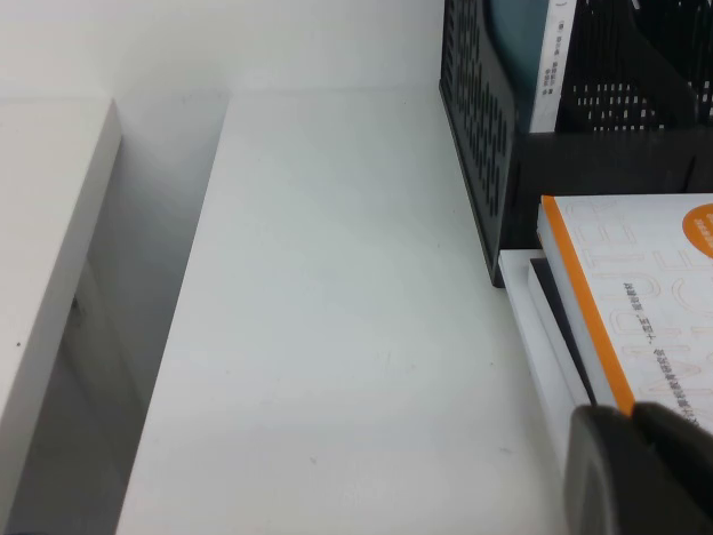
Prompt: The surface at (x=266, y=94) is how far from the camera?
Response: Roughly 0.601 metres.

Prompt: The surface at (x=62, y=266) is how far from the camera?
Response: Roughly 0.447 metres.

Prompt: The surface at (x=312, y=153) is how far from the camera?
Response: Roughly 0.515 metres.

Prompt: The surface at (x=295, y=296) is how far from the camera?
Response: Roughly 0.386 metres.

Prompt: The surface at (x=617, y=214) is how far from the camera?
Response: Roughly 0.330 metres.

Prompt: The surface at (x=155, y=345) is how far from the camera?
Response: Roughly 0.793 metres.

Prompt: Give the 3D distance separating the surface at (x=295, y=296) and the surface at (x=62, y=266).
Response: It's about 0.168 metres.

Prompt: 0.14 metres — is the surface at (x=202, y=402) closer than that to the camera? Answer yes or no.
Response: no

